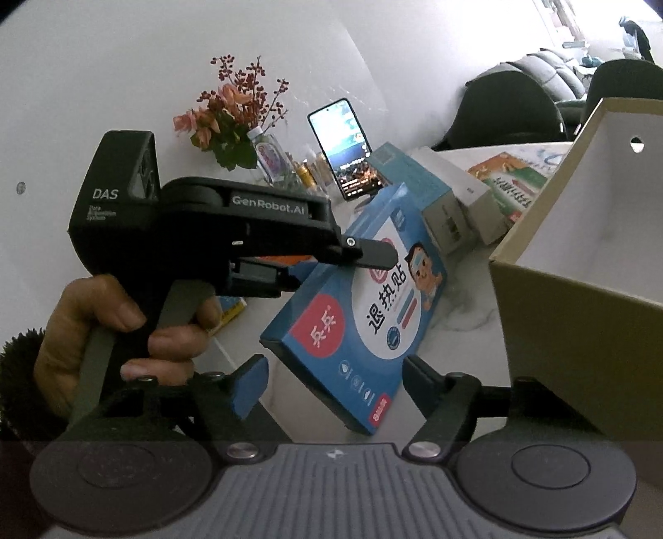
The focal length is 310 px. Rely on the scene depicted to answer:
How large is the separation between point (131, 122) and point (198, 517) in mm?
774

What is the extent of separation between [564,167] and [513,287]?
124mm

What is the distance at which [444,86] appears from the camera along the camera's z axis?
106.3cm

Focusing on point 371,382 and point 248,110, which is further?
point 248,110

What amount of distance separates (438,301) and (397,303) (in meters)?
0.062

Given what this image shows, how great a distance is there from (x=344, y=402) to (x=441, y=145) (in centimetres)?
114.5

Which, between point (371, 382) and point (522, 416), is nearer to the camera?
point (522, 416)

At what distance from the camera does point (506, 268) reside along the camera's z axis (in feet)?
0.321

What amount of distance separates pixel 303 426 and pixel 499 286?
0.193m

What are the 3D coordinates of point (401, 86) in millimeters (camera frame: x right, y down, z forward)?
(248, -732, 941)

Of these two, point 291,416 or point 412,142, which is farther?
point 412,142

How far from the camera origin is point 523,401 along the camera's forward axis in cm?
7.1

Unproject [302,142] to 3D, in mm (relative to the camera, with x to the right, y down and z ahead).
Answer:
(-85, -397, 781)

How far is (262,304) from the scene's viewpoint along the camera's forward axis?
0.440m

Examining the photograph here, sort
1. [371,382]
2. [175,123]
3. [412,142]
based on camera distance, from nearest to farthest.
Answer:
1. [371,382]
2. [175,123]
3. [412,142]

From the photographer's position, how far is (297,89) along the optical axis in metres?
0.742

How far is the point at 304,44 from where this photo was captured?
2.355 feet

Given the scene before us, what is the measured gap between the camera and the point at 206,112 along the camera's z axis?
50.2cm

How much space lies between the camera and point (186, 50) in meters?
0.547

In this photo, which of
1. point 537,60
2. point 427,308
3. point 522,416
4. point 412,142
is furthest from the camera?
point 537,60

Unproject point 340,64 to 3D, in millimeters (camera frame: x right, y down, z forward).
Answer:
(22, -702, 797)

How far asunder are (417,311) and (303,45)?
898 mm

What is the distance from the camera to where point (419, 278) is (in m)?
0.240
